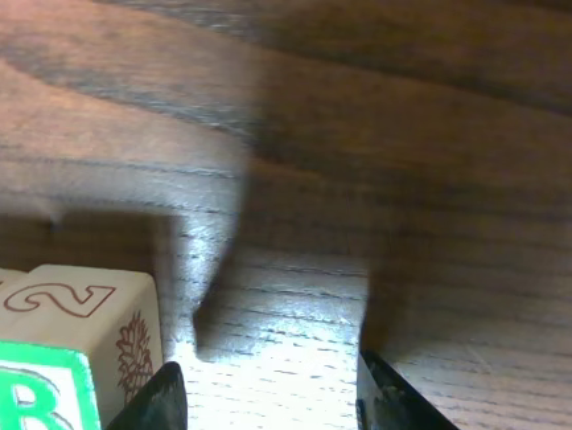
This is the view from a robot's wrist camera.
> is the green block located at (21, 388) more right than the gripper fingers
No.
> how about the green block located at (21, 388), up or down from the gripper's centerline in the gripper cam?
Up.
